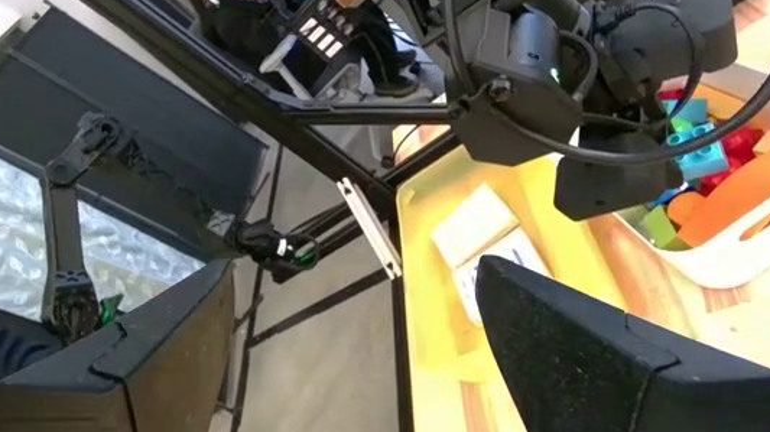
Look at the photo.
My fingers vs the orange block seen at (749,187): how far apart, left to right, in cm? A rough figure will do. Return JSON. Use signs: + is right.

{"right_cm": 27}

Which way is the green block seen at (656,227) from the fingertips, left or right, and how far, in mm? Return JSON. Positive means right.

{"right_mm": 258}

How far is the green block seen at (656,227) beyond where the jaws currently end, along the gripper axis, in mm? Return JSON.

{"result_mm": 248}

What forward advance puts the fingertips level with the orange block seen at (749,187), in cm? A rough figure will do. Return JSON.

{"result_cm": 20}

